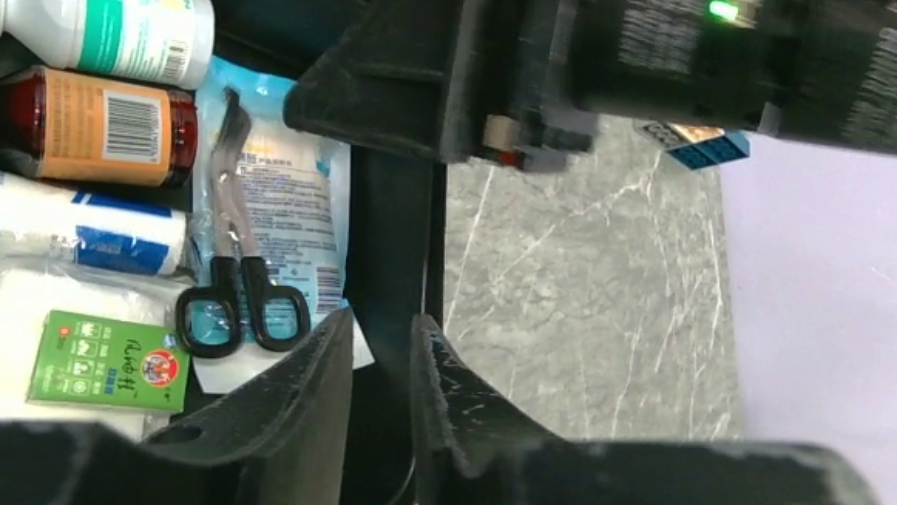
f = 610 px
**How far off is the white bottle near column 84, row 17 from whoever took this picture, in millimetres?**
244

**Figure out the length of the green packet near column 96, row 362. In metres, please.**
0.06

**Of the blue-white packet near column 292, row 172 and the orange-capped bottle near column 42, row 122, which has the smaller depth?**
orange-capped bottle

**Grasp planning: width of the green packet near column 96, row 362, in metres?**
0.03

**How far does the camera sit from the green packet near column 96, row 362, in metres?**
0.24

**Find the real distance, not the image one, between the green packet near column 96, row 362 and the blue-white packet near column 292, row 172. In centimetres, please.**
14

